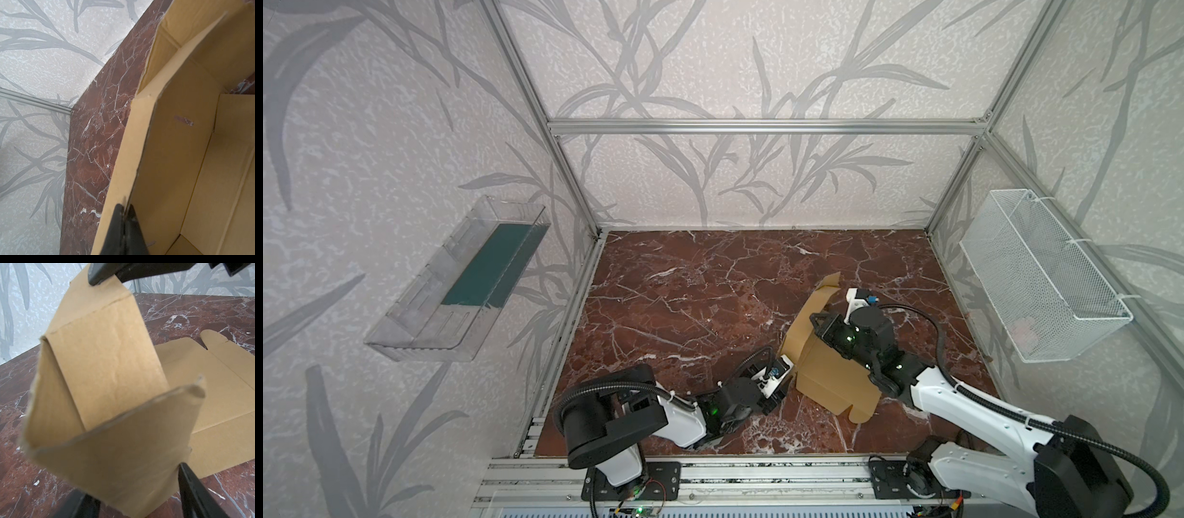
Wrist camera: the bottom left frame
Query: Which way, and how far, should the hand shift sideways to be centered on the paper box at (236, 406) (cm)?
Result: The off-center distance of the paper box at (236, 406) from the gripper centerline is 12.8 centimeters right.
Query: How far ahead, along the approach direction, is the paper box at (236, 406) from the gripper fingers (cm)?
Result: Along the tool axis, the paper box at (236, 406) sits beyond the tool tip by 9.8 centimeters.
